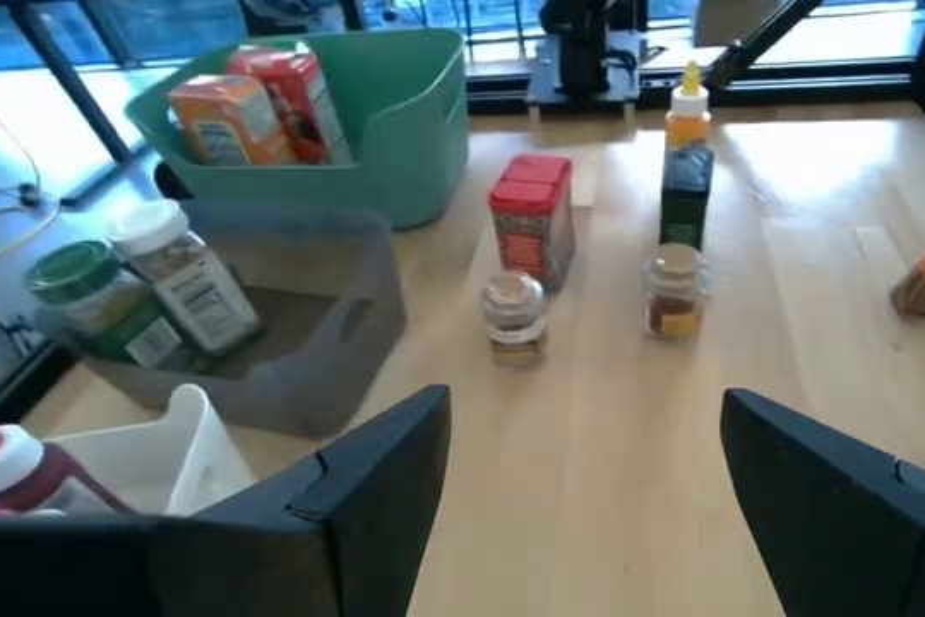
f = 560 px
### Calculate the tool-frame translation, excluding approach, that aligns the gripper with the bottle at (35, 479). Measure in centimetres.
left: 23.3 cm and down: 9.8 cm

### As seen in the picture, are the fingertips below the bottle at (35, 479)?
no

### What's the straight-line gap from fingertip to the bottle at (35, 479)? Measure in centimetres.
27.5 cm

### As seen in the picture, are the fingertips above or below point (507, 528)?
above

